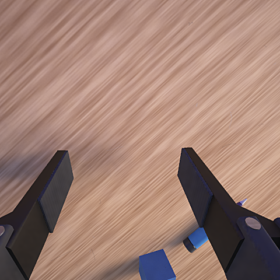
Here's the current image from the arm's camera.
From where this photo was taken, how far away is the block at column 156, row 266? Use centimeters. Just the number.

17.5

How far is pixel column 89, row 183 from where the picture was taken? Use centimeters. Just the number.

12.8

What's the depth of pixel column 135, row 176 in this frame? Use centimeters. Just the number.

14.0

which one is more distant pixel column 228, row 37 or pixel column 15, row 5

pixel column 228, row 37

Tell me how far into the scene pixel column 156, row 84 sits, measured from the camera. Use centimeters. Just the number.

11.5

